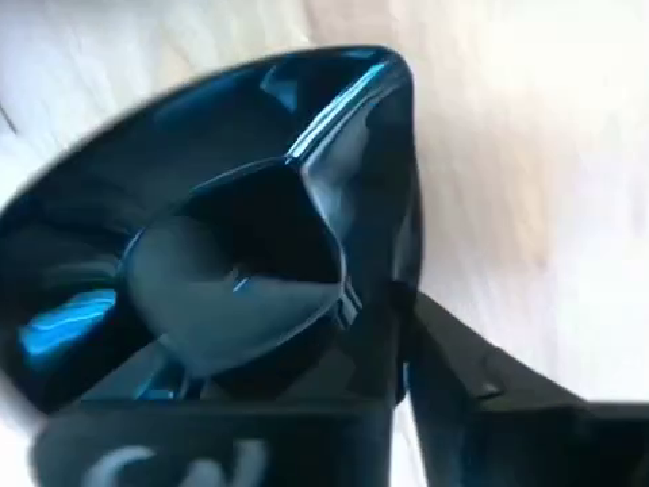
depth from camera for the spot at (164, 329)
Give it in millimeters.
105 mm
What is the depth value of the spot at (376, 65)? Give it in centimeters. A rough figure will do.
9 cm
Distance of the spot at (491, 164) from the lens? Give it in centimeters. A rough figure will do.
10 cm
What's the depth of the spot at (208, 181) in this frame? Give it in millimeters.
99 mm
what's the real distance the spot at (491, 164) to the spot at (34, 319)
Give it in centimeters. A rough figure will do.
11 cm
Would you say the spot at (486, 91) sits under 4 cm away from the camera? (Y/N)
N
